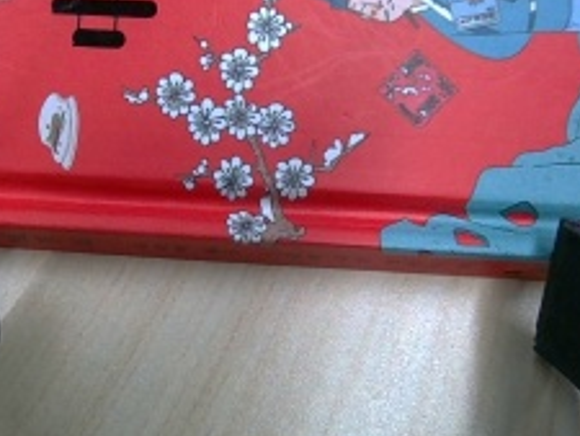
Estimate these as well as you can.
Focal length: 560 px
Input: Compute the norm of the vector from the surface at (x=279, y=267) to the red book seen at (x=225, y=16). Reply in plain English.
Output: Somewhere around 43 mm.
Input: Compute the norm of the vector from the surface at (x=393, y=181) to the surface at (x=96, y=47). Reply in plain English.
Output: Somewhere around 52 mm.
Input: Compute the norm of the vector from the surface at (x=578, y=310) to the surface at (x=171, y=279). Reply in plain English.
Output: Somewhere around 63 mm.
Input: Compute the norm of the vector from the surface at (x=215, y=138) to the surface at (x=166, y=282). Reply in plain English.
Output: Somewhere around 28 mm.
